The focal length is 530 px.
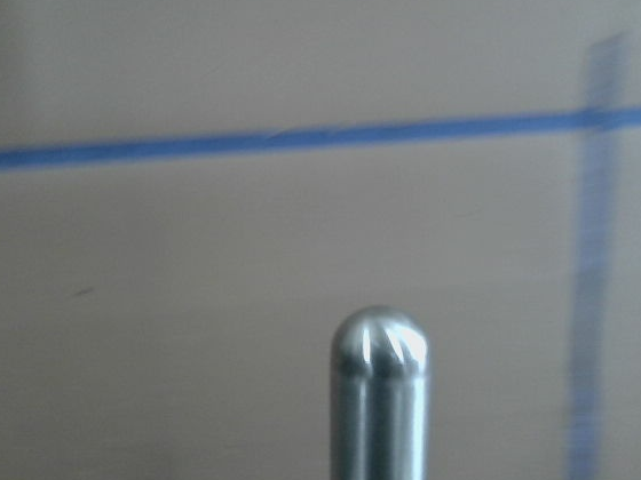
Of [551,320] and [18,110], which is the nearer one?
[18,110]

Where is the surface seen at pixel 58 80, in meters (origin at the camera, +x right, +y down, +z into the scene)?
(-0.128, -0.078, 0.266)

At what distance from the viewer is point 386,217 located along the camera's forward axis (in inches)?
11.04

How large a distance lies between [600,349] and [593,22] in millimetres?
177

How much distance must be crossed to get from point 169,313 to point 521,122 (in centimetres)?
21.0

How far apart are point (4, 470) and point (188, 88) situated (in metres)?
0.223

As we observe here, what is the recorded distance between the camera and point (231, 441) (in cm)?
28.9

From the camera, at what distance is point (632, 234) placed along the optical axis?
0.288 m

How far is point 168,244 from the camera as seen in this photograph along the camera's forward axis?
0.908 feet

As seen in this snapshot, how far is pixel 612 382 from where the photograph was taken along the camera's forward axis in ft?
0.976

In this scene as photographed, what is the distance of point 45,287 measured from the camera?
27.6 centimetres

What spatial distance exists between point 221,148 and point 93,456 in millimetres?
178

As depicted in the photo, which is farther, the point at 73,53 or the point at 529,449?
the point at 529,449

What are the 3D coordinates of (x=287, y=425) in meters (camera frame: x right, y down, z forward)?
(-0.018, 0.102, 0.290)

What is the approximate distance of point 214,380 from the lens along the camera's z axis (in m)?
0.285

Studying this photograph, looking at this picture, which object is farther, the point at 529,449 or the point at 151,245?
the point at 529,449

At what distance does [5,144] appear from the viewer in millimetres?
268

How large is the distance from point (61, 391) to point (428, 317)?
0.198 meters

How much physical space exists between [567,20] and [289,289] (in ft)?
0.660

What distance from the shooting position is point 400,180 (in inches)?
10.97

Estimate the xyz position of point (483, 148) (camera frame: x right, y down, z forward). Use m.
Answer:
(0.086, -0.048, 0.278)
